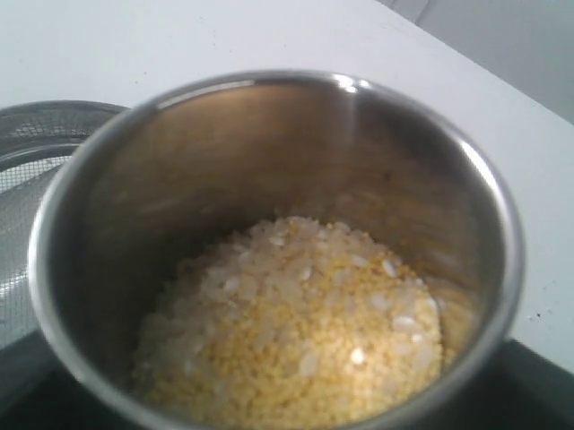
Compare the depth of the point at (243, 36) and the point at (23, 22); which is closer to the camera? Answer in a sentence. Of the two, the point at (243, 36) and the point at (23, 22), the one nearest the camera is the point at (23, 22).
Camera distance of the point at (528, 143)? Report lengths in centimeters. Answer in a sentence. The camera sees the point at (528, 143) at a depth of 48.3 cm.
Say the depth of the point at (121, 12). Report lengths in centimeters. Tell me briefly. The point at (121, 12) is at a depth of 43.0 cm.
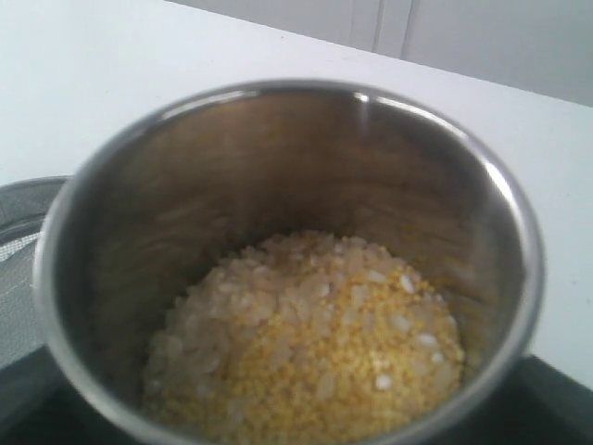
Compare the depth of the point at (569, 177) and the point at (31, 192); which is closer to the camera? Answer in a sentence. Of the two, the point at (569, 177) and the point at (31, 192), the one nearest the camera is the point at (31, 192).
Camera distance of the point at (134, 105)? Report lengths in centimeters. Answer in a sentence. The camera sees the point at (134, 105) at a depth of 50.2 cm.
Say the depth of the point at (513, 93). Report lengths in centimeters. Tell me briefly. The point at (513, 93) is at a depth of 53.6 cm.
